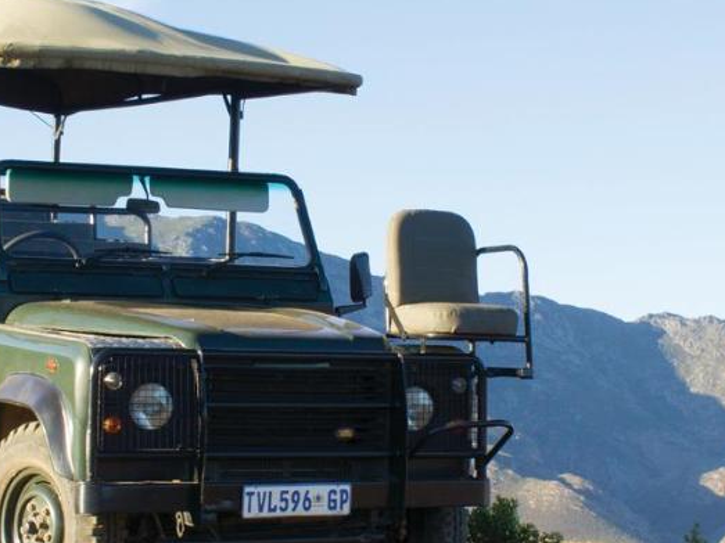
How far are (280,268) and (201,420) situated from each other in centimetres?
228

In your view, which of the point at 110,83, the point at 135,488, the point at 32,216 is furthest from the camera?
the point at 110,83

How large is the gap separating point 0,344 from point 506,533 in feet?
15.2

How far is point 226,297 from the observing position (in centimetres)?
1023

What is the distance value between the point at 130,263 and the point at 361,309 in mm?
1322

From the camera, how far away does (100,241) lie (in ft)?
33.6

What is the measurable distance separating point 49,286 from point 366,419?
1979 millimetres

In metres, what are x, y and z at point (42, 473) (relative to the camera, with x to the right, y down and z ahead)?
(-1.51, 0.95, 8.74)

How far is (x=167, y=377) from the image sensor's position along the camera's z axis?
8444mm

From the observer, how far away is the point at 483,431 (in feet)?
30.3

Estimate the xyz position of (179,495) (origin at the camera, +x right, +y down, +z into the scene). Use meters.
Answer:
(-0.83, 1.02, 8.40)

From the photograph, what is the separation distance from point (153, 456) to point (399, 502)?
50.7 inches

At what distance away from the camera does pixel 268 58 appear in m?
10.5

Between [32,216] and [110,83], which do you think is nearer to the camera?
[32,216]

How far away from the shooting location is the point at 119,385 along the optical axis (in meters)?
8.33

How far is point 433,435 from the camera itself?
907 centimetres

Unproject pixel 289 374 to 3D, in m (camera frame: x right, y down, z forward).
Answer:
(-0.35, 0.49, 8.72)

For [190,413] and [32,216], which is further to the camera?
[32,216]

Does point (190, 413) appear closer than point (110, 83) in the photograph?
Yes

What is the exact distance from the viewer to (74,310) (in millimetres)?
9177

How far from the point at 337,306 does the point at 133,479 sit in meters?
2.62

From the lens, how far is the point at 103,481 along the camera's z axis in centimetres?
830

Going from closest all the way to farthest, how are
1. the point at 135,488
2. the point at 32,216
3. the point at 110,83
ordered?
the point at 135,488, the point at 32,216, the point at 110,83
